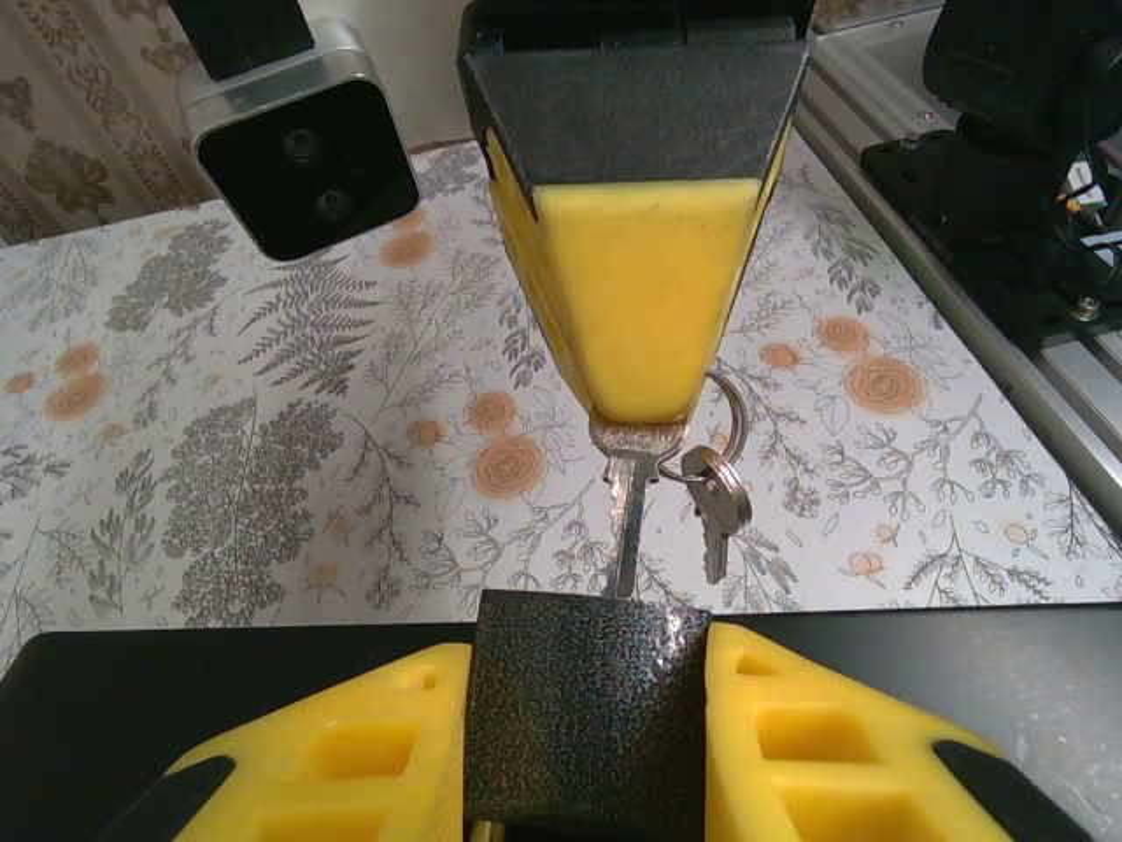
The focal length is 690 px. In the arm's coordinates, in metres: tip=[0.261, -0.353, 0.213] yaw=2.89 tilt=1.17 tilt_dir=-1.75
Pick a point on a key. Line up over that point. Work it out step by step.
Key: at (723, 504)
Going straight down, the gripper lands at: (580, 672)
Gap right in the image ≈ 0.023 m
Gap up in the image ≈ 0.030 m
Image right, in the arm's axes = (cos(yaw), sin(yaw)) = (cos(2.89), sin(2.89)) = (-0.969, 0.249)
Image up, in the arm's axes = (-sin(yaw), cos(yaw)) = (-0.249, -0.969)
Move = gap right * image right + gap up * image up = 0.023 * (-0.969, 0.249) + 0.030 * (-0.249, -0.969) = (-0.030, -0.023) m
Target = tip + move = (0.261, -0.353) + (-0.030, -0.023) = (0.231, -0.376) m
Distance to move = sqrt((-0.030)^2 + (-0.023)^2) = 0.038 m
Lined up to begin with (within 0.02 m)? 0.038 >= 0.02, so no
